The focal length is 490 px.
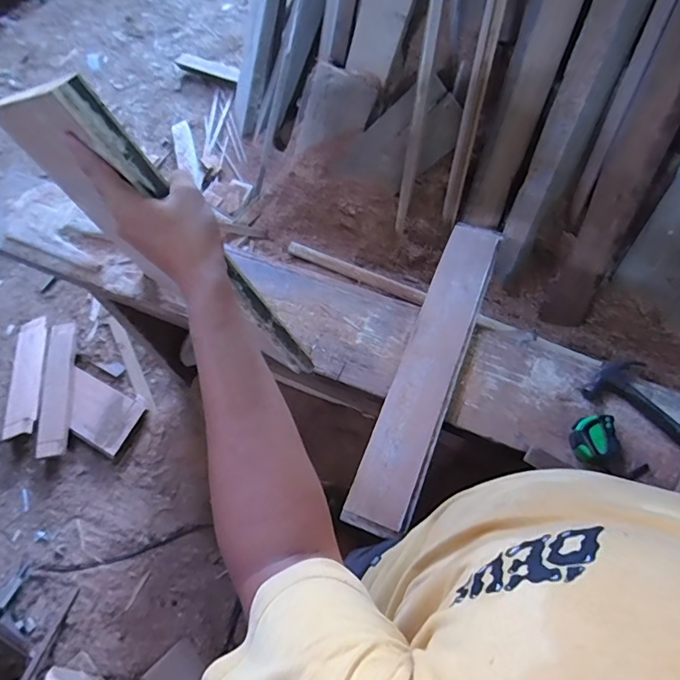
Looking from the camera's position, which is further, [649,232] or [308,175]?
[308,175]

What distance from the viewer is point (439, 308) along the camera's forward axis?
89.0 cm

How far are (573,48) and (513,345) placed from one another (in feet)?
2.371

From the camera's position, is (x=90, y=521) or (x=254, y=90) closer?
(x=90, y=521)

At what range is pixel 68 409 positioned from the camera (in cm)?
156.4

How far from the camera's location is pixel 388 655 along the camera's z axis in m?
0.226

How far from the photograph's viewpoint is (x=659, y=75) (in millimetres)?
953

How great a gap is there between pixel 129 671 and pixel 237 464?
123.2 cm

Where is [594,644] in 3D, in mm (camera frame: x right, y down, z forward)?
(90, 108, 172)

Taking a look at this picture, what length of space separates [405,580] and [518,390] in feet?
1.578

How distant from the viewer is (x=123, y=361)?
64.61 inches

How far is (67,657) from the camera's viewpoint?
1.262 metres

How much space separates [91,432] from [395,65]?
1.421 m

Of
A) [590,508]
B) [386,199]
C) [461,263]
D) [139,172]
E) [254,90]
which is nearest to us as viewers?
[590,508]

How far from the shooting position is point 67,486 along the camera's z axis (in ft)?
4.902

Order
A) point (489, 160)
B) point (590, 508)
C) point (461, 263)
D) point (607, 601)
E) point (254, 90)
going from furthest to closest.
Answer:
point (254, 90) > point (489, 160) > point (461, 263) > point (590, 508) > point (607, 601)

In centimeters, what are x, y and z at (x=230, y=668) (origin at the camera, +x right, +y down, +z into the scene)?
(-6.5, 19.4, 28.8)

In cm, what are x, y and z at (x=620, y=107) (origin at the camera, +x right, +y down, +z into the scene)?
(62.9, -52.2, 109.2)

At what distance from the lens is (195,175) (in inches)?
73.99

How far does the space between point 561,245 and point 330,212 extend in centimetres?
66.8

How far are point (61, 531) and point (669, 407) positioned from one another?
1569 millimetres

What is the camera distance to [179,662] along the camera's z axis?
1258 mm

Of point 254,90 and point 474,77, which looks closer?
point 474,77
